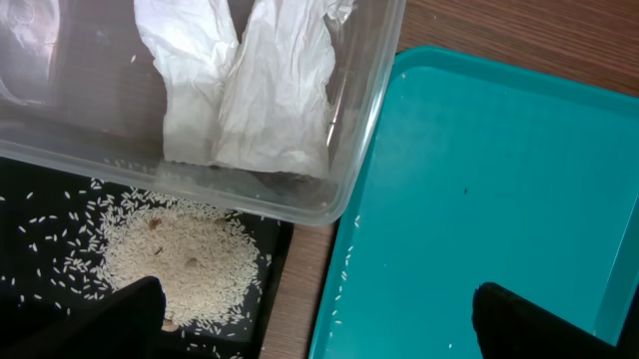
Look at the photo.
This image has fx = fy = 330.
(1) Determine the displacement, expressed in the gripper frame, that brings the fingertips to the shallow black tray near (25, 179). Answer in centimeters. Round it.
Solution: Shift 25 cm to the left, 5 cm down and 18 cm forward.
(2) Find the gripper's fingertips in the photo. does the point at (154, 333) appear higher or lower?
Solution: The point at (154, 333) is lower in the photo.
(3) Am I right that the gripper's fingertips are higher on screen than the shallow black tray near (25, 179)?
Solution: No.
